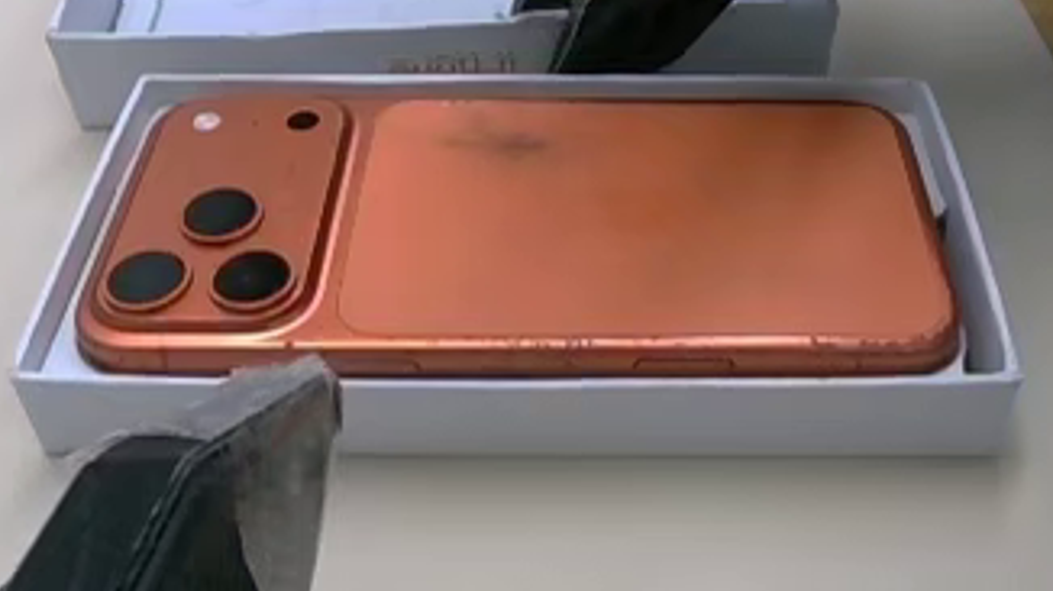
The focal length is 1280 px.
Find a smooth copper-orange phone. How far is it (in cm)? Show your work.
Pixel: (385, 234)
Endpoints: (112, 231), (939, 239)
Span in the image = √((939 - 112)² + (239 - 231)²) = 827 px
Actual span ≈ 15.7 cm
Distance from the camera = focal length · actual span / span in the image = 1280 · 15.7 / 827 = 24.3 cm
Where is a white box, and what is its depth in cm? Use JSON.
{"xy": [960, 408], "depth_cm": 22.0}
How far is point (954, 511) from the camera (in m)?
0.219
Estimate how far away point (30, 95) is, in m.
0.295
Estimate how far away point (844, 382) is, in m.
0.215
